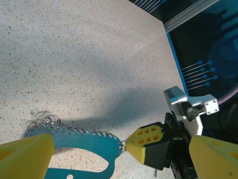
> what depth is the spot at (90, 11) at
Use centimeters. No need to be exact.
41 centimeters
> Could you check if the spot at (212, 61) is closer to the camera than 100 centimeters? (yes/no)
yes
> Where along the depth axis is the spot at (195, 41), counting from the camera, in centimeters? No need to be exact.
71 centimeters
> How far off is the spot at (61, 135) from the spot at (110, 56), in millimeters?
247 millimeters
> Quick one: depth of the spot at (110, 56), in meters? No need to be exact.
0.41 meters
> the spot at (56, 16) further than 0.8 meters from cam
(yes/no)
no
